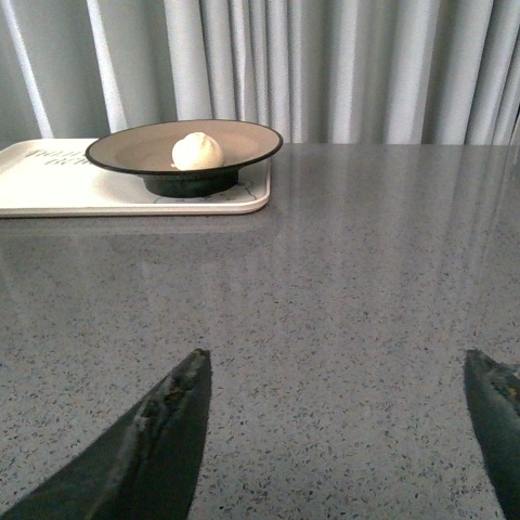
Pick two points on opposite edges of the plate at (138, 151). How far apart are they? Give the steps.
Actual span ≈ 18.7 cm
Edges: (96, 165), (274, 153)
Span in pixels = √((274 − 96)² + (165 − 153)²) = 178 px
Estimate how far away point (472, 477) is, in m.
0.199
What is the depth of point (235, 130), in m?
0.588
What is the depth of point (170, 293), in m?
0.329
